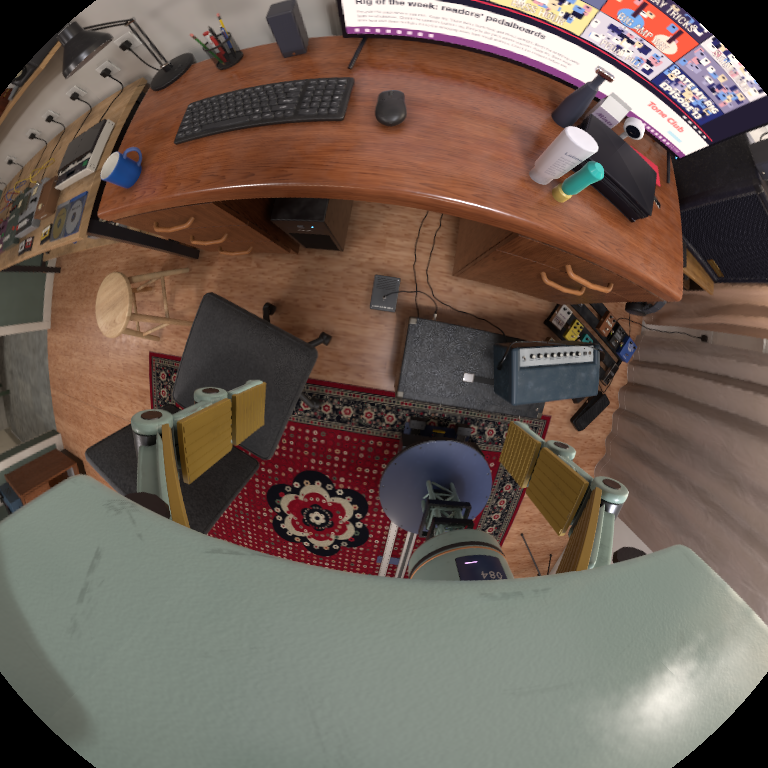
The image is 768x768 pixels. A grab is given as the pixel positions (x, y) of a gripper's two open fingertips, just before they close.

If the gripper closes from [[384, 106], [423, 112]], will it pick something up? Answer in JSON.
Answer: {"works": false, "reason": "finger_hits_object"}

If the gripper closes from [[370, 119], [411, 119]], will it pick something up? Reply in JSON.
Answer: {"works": true}

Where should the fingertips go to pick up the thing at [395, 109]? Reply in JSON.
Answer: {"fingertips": [[371, 111], [410, 111]]}

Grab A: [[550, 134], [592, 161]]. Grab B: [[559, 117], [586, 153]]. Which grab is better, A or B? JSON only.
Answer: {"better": "A", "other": "finger_hits_object"}

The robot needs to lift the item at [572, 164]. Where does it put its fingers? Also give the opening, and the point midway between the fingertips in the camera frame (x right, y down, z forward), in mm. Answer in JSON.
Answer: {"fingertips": [[553, 129], [591, 165]], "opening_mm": 88, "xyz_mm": [312, -391, 288]}

